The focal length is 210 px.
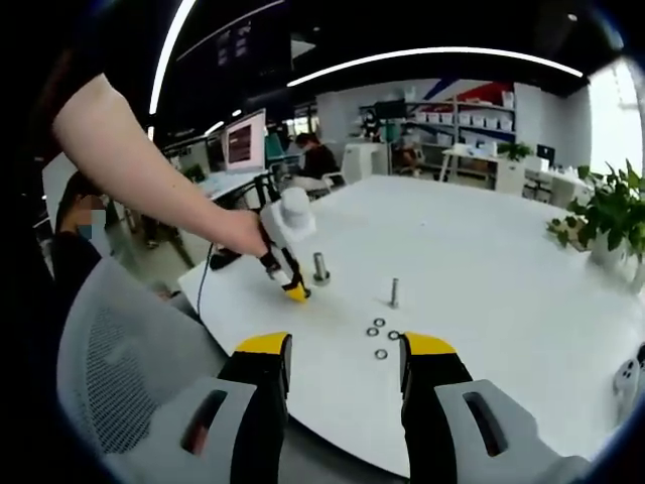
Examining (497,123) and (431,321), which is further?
(497,123)

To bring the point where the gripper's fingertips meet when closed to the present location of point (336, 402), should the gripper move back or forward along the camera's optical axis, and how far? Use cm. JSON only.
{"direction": "forward", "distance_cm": 8.5}

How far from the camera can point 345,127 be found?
5.652 metres

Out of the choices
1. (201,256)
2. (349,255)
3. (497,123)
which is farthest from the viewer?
(497,123)

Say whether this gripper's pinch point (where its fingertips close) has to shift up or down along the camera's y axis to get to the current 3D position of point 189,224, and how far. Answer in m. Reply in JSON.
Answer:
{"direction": "up", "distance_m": 0.078}

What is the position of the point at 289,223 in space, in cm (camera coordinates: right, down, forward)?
(-6.6, -2.5, 29.0)

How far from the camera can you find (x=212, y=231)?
0.818 ft

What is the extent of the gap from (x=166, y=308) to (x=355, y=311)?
0.344 meters

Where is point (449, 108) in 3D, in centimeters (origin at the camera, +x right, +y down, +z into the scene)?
(267.9, -317.0, 382.9)

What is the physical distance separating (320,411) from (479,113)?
5570 millimetres

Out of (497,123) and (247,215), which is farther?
(497,123)

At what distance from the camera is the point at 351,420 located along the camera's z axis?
18.8 centimetres

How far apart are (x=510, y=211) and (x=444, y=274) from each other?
0.570 meters

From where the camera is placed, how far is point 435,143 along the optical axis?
14.585 feet

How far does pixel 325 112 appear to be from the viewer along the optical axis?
18.994 feet

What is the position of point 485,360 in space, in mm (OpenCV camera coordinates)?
(216, 174, 219)

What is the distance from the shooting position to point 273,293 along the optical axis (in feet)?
1.367

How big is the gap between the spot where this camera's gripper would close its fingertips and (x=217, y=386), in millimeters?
92

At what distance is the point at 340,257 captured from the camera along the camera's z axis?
51.1cm

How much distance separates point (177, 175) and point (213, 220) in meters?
0.081

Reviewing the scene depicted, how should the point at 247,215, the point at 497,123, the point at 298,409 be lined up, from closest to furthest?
the point at 298,409
the point at 247,215
the point at 497,123

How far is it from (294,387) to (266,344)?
0.208 meters

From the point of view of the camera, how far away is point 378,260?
18.93 inches

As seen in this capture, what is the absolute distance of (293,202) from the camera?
282 millimetres

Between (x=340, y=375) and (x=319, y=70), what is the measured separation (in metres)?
5.493

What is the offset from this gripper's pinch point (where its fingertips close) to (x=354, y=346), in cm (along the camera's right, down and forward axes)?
(1.4, 10.1, 16.4)
